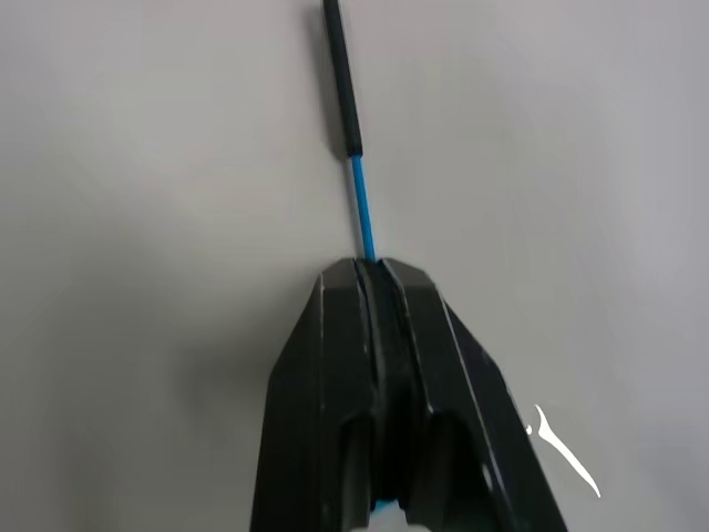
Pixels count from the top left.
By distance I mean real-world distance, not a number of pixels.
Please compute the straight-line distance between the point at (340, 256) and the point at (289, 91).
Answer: About 4.2cm.
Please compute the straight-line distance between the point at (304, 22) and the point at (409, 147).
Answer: About 4.0cm.
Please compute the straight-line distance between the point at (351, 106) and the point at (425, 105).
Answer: About 2.1cm.
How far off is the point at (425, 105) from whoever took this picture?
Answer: About 11.1cm.
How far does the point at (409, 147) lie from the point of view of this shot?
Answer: About 11.0cm.
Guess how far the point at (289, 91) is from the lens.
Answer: About 10.5cm.
